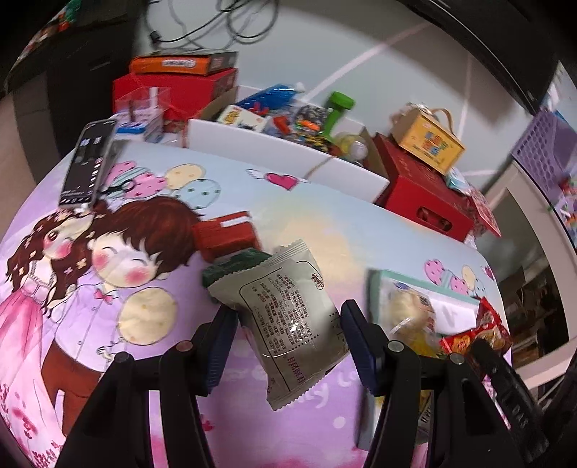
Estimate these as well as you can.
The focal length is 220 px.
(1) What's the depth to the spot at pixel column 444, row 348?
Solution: approximately 15.1 centimetres
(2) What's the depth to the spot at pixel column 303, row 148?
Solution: approximately 36.6 centimetres
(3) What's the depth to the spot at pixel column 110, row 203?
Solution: approximately 23.1 centimetres
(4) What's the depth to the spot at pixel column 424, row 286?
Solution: approximately 28.8 centimetres
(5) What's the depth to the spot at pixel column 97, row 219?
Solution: approximately 20.6 centimetres
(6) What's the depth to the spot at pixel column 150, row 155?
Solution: approximately 30.2 centimetres
